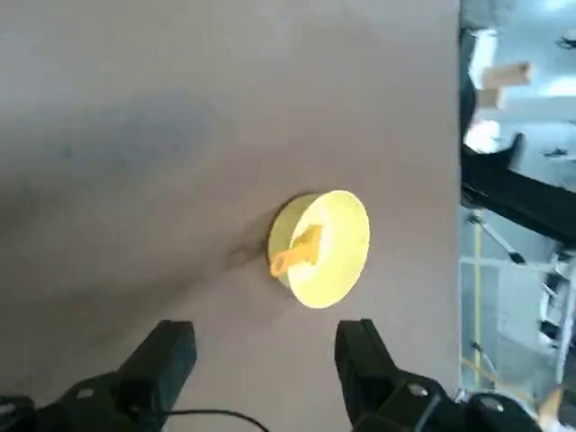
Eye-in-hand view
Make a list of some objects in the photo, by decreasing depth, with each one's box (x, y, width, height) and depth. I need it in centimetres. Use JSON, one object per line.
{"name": "black office chair", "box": [459, 30, 117, 219], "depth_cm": 90.2}
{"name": "yellow bowl", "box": [268, 191, 102, 118], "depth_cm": 38.9}

